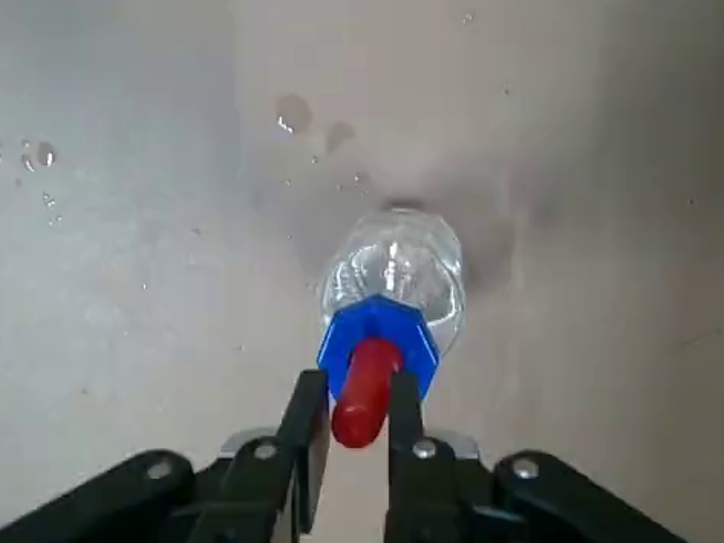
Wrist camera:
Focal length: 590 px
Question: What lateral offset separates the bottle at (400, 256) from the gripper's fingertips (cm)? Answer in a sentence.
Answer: Lining my fingers up with the bottle at (400, 256) takes a sideways move of 1.1 cm to the right.

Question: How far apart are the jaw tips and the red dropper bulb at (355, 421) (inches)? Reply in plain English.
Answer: Straight-line range from the fingertips to the red dropper bulb at (355, 421): 0.5 in.

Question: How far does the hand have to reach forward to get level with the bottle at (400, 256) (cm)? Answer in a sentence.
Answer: The forward offset of the bottle at (400, 256) from the gripper's fingertips along the gripper's axis is 7.0 cm.

